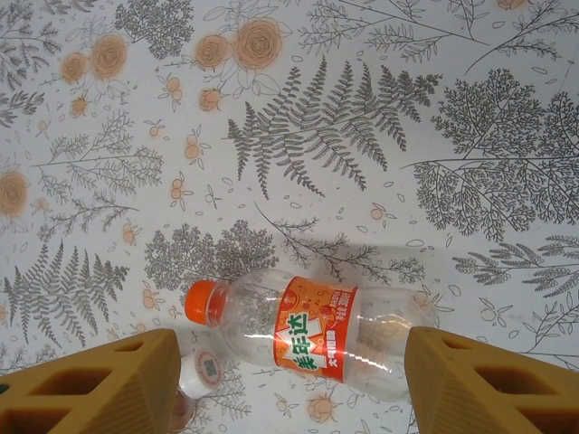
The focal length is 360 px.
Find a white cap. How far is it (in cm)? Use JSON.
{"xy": [200, 379], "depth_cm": 23.9}
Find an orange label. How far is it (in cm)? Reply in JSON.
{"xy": [314, 309], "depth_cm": 20.2}
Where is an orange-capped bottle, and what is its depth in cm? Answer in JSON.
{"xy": [342, 334], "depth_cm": 19.3}
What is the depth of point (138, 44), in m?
0.31
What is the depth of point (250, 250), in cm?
27.5
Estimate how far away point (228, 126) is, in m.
0.28
